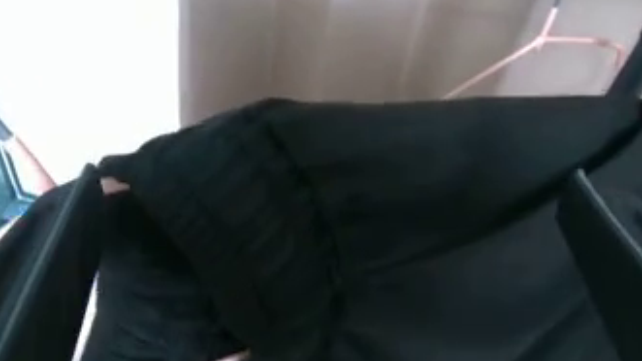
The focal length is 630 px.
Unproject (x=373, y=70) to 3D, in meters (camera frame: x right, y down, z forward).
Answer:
(0.060, -0.127, 0.748)

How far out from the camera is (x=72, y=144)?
4.531 ft

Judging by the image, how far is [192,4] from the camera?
0.741 meters

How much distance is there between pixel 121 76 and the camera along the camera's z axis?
1.196 metres

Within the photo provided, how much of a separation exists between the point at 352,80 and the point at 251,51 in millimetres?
127

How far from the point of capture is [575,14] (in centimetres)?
64.0

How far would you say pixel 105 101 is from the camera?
1.256m

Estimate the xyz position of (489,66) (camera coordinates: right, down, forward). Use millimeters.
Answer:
(184, -124, 707)

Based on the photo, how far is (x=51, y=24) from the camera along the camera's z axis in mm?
1142

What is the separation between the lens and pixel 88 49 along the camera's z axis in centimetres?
116.7

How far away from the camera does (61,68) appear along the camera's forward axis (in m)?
1.220

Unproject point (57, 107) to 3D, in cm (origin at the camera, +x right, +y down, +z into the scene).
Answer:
(-56.2, -15.4, 130.3)

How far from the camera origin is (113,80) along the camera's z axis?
1207 mm

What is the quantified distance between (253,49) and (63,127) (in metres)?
0.756
